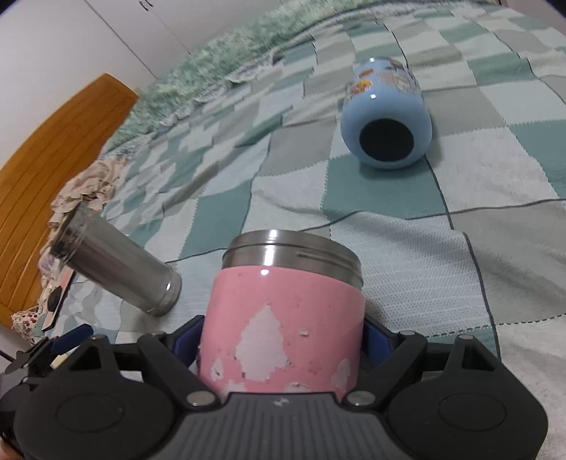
How far would I have to move to get from point (229, 222) to the pink cup seen at (287, 312) in a straight line? Roughly is fine.
approx. 235 millimetres

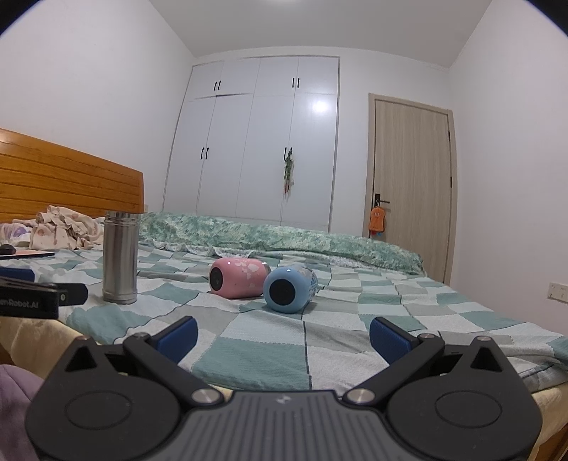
How far would I have to move to get from the upright steel flask seen at (120, 257) to the pink cup seen at (239, 277) in a straight line? Roughly is fine.
approx. 224 millimetres

